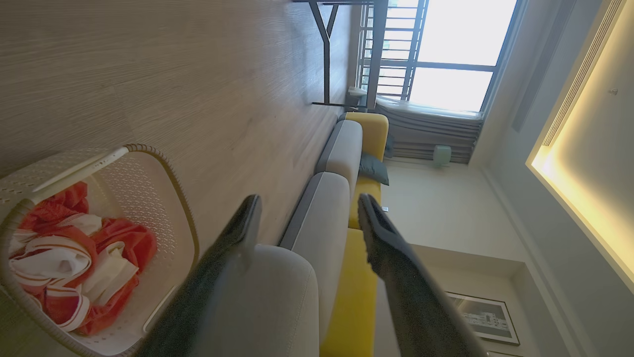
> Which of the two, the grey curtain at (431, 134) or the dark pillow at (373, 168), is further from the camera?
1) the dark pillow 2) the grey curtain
2
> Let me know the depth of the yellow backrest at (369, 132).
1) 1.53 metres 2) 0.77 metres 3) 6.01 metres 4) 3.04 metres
4
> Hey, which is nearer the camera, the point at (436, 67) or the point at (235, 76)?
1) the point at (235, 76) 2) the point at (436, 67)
1
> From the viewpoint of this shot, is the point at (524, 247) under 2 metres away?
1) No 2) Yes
1
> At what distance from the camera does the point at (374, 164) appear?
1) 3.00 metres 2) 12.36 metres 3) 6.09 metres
1
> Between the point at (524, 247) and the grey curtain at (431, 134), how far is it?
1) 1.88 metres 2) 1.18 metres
1
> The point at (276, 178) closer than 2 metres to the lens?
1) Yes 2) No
1
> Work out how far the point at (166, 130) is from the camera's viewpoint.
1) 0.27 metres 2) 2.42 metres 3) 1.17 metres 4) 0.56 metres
4
